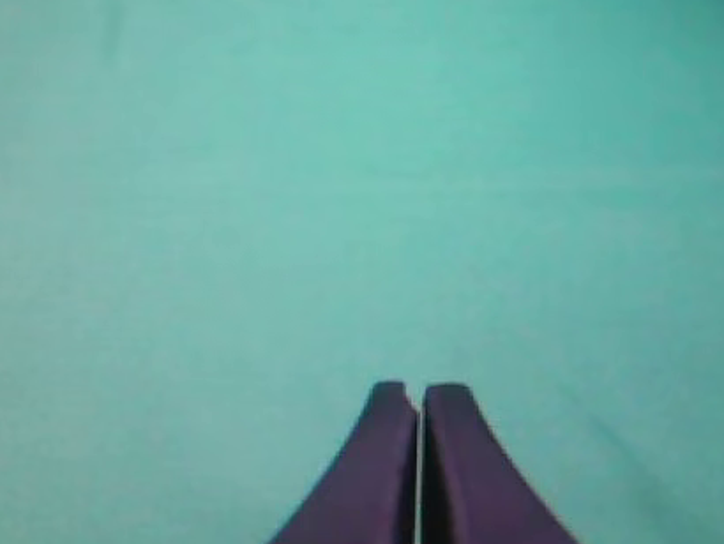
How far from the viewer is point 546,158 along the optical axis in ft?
1.22

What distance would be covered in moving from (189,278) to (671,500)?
18.2 cm

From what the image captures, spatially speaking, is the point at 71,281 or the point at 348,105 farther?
the point at 348,105

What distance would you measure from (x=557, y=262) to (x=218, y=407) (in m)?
0.13

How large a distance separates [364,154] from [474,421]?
0.28 meters

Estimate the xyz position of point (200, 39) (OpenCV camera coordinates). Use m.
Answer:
(-0.087, -0.125, 0.464)

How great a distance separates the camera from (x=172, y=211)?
14.15 inches

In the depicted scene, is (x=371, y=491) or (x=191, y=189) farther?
(x=191, y=189)

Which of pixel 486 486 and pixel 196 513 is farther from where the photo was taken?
pixel 196 513

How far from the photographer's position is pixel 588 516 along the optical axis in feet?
0.81

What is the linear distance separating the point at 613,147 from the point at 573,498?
0.18 meters

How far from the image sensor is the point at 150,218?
356mm

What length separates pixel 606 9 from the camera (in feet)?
1.54

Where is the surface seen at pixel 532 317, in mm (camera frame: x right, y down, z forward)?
(60, 16, 304)

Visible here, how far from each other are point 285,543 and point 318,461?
7.38 inches

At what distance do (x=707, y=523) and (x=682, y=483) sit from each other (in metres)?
0.01

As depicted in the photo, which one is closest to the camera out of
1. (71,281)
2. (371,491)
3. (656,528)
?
(371,491)

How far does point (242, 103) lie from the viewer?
416 mm

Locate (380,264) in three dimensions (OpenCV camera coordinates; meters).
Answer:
(0.007, -0.003, 0.328)

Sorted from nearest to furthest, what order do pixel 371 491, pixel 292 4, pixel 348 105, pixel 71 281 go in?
pixel 371 491 → pixel 71 281 → pixel 348 105 → pixel 292 4

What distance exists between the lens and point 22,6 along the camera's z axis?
0.50 meters

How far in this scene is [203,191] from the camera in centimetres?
36.7

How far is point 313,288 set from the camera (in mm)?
321
